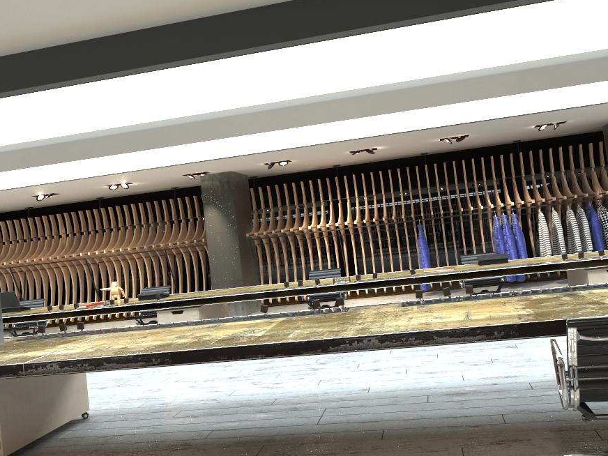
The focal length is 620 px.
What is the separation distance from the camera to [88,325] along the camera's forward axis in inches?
528

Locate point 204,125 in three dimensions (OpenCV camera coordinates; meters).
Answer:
(-1.10, -1.13, 6.79)

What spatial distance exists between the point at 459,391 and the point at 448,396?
0.15 metres

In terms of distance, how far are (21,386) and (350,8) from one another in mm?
3618

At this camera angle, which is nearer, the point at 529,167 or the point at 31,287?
the point at 31,287

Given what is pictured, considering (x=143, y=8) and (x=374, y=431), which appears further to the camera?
(x=374, y=431)

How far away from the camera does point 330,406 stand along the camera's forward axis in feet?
16.3

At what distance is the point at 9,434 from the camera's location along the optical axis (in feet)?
14.8

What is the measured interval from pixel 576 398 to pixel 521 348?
356cm

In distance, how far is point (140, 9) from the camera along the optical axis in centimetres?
352

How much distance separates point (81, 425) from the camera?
208 inches

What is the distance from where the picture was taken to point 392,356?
260 inches

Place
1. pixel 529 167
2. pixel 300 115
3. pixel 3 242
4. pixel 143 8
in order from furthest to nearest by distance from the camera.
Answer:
pixel 3 242 → pixel 529 167 → pixel 300 115 → pixel 143 8

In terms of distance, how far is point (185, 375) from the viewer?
6.87 metres

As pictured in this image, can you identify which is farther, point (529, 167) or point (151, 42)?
point (529, 167)

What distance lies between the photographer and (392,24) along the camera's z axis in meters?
3.55

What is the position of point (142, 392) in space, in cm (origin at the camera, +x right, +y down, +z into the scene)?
(-162, 165, 629)

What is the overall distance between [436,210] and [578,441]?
51.5ft

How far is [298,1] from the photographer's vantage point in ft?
11.9

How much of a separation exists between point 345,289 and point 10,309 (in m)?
5.10

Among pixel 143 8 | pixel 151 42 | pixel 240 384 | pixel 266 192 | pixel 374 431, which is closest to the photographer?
pixel 143 8

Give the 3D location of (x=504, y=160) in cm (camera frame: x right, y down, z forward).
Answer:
(589, -198, 1810)

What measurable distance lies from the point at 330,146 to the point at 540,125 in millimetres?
3581
